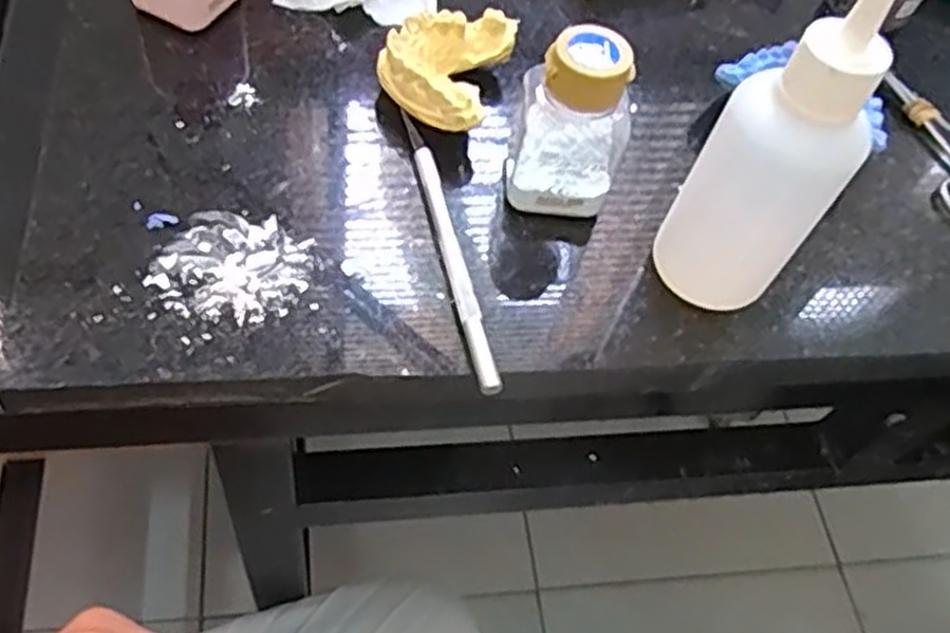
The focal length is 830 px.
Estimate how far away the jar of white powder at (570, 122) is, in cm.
33.3
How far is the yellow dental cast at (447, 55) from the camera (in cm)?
37.7
